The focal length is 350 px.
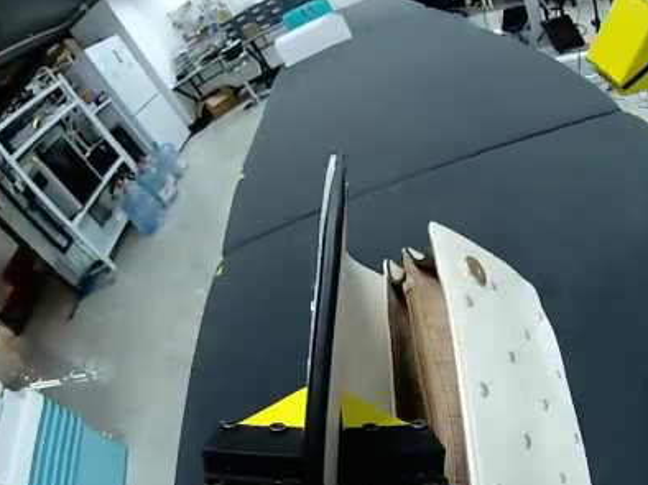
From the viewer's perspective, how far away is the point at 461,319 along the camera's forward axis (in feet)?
0.473

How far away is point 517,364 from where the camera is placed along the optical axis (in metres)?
0.148

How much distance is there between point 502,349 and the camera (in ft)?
0.488

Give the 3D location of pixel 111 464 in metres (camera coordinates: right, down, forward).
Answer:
(-1.002, 1.012, 1.149)

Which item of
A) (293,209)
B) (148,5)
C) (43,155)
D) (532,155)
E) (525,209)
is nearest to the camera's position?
(525,209)

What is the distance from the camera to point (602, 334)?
210 mm

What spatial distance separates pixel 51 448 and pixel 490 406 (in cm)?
162.8

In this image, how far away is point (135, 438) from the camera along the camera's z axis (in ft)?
4.495

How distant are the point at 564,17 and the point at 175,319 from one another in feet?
9.496

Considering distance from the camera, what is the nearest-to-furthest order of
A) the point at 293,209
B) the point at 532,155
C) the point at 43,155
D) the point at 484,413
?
the point at 484,413, the point at 532,155, the point at 293,209, the point at 43,155

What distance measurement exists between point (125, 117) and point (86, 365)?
124.49 inches

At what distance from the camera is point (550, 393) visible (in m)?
0.150

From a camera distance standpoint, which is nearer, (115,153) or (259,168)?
(259,168)

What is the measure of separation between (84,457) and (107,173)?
3093 mm

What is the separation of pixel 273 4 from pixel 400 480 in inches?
212.41

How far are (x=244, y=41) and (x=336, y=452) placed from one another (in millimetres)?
5354

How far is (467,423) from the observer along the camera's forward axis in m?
0.110

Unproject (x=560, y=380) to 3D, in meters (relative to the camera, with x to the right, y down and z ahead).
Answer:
(0.146, 0.081, 0.165)

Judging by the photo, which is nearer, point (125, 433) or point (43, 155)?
point (125, 433)

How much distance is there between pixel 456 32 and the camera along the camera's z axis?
82.7cm

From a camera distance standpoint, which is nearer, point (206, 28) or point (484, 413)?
point (484, 413)

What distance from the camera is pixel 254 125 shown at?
145.34 inches

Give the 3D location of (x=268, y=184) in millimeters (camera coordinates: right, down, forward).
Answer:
(-100, -106, 629)
